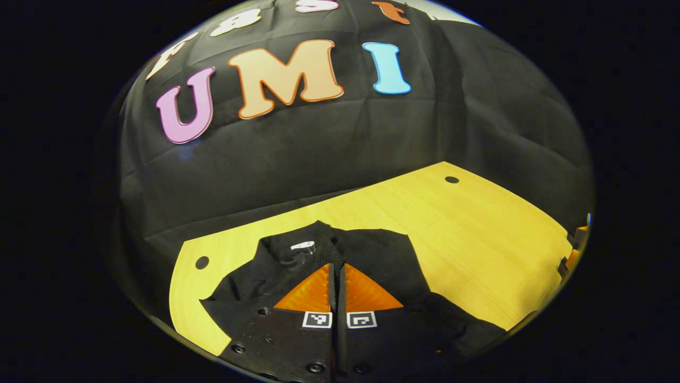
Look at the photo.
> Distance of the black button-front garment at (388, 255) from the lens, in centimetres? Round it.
27 cm
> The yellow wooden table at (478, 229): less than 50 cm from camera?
yes
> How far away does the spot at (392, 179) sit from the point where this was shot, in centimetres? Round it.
55 cm
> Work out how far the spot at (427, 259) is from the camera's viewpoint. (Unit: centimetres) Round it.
26 cm
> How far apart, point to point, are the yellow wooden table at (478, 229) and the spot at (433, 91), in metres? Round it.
0.55 m
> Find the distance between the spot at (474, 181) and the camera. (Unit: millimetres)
462 mm
